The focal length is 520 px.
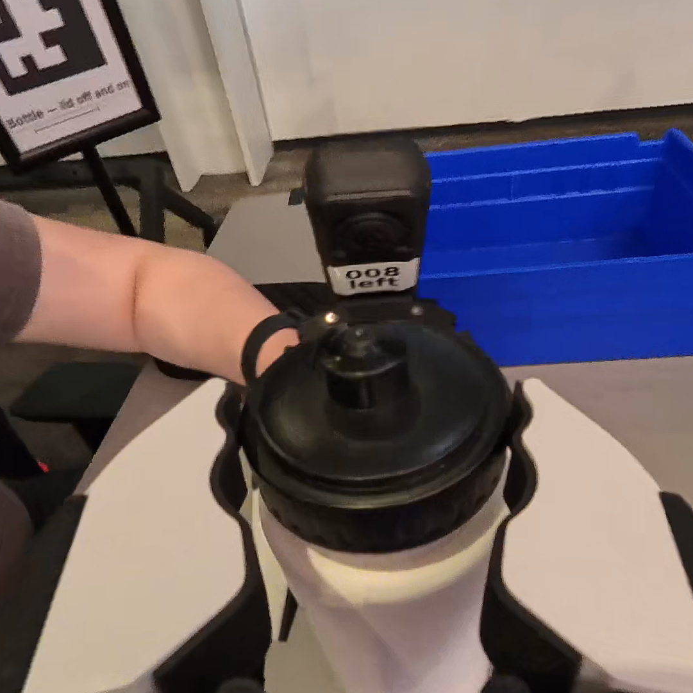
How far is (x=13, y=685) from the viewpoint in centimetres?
5.9

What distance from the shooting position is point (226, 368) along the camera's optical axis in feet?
1.290

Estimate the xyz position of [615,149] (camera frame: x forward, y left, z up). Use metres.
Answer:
(0.500, -0.257, 0.180)

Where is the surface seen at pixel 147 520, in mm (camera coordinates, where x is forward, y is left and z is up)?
(84, 32, -29)

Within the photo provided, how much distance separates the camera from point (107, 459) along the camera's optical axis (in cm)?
41.8

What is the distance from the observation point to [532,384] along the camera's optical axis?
0.118 m

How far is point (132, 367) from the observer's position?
67.4cm

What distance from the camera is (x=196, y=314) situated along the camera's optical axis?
0.406 metres

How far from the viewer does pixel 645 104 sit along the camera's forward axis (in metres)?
2.627

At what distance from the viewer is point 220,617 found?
0.217 ft

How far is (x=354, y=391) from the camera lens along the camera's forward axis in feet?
0.363
